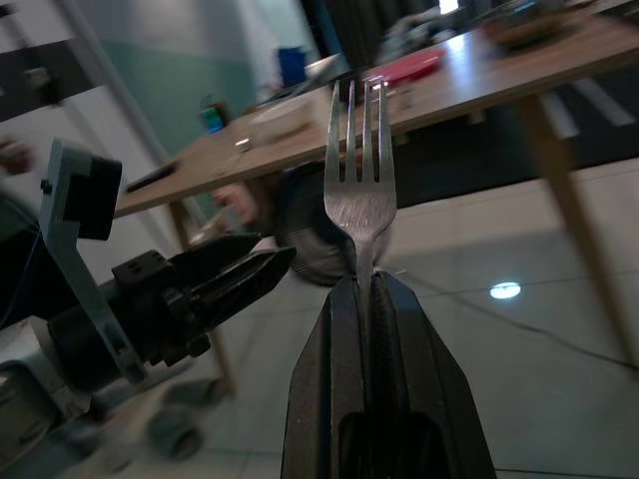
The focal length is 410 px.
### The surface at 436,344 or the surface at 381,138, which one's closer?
The surface at 436,344

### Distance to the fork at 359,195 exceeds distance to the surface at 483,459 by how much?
57 mm

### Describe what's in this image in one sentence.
A black gripper holds a metal fork upright in front of a tilted view of a wooden table with dishes on it, with another robot arm's gripper at the left and a shiny tiled floor below.

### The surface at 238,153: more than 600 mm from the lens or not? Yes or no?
Yes

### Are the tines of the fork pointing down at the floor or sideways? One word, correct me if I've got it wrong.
Up

